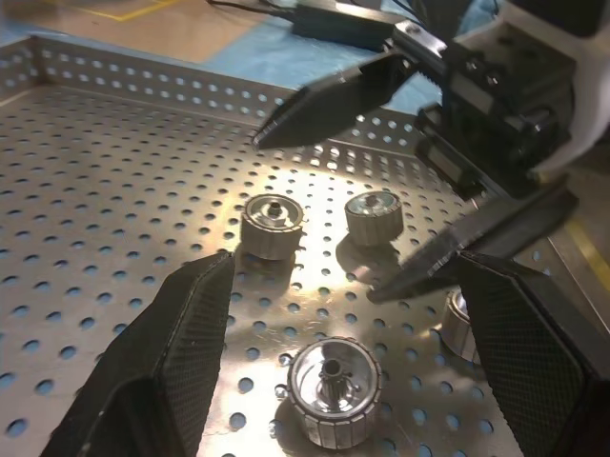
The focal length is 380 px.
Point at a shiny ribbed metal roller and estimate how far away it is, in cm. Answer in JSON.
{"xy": [374, 214], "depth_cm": 22.4}
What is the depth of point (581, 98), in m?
0.132
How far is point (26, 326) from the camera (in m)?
0.158
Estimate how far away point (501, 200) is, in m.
0.133
